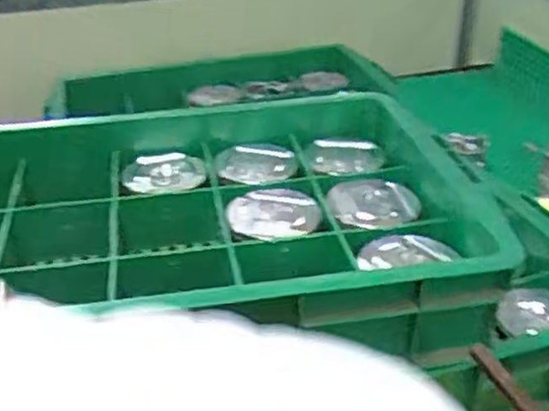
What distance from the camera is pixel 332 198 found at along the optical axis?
62.1cm

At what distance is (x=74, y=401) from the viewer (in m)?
0.188

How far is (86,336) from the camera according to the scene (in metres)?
0.197

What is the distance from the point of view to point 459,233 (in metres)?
0.554

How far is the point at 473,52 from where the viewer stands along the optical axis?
1475mm

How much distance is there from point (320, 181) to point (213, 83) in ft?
1.804

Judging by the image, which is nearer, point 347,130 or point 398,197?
point 398,197

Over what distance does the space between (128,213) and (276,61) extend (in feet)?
2.040

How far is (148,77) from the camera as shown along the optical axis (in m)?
1.073

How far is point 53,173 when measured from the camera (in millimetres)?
695

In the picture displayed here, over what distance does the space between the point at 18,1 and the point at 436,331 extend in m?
1.180

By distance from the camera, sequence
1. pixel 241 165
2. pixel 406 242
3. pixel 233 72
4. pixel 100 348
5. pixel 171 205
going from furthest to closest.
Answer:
pixel 233 72
pixel 241 165
pixel 171 205
pixel 406 242
pixel 100 348

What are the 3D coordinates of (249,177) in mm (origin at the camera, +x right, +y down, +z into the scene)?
(-25, -28, 665)

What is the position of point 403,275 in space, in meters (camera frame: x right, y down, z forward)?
(0.089, 0.048, 0.455)

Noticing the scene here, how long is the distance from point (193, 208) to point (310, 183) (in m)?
0.116

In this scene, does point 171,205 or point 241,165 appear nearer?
point 171,205

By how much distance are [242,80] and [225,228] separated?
2.158 feet

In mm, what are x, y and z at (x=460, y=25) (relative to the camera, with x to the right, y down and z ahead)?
(398, -385, 1425)

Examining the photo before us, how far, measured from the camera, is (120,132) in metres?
0.682

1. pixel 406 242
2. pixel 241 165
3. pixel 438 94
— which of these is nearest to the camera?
pixel 406 242

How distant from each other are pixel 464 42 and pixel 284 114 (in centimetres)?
90.4

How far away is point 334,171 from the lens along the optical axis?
67.1 centimetres

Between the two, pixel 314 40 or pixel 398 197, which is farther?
pixel 314 40
